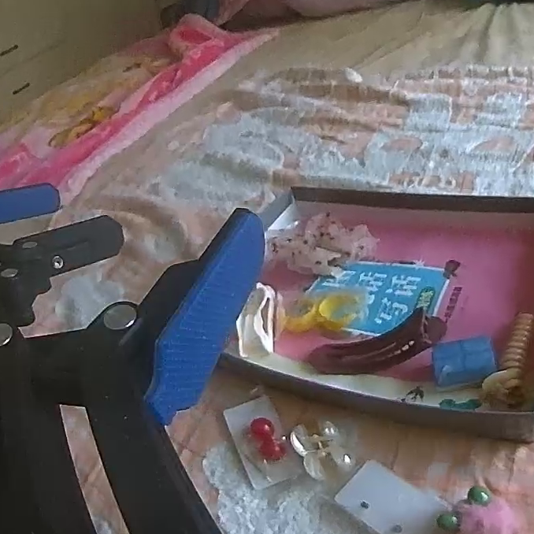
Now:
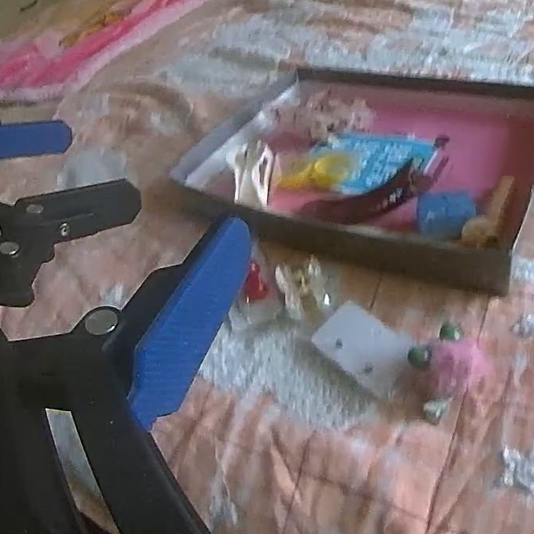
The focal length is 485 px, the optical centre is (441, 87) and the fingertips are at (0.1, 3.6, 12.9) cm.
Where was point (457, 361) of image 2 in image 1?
[487, 526]
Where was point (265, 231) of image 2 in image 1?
[274, 383]
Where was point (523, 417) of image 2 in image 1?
out of view
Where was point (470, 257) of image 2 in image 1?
[493, 416]
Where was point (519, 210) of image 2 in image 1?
out of view
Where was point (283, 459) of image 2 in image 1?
out of view
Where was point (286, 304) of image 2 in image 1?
[305, 467]
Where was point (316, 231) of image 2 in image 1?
[328, 390]
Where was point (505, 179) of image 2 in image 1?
[523, 317]
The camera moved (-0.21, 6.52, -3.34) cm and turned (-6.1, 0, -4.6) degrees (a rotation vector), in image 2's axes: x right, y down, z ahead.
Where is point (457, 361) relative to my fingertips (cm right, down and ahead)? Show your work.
In image 1: (487, 526)
Lens distortion: too large to triangulate
Estimated depth ≈ 23.5 cm
Right of the camera ≈ 0.9 cm
Down from the camera ≈ 15.0 cm
Offset = (right, down, depth) - fingertips = (0.9, 15.0, 23.5) - (0.1, 3.6, 12.9) = (0.8, 11.4, 10.6) cm
Between the fingers? no
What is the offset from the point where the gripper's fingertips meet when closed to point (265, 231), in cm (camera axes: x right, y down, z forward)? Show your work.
In image 1: (274, 383)
Lens distortion: too large to triangulate
Estimated depth ≈ 34.5 cm
Right of the camera ≈ -13.6 cm
Down from the camera ≈ 11.1 cm
Offset = (right, down, depth) - fingertips = (-13.6, 11.1, 34.5) - (0.1, 3.6, 12.9) = (-13.7, 7.5, 21.6) cm
Between the fingers? no
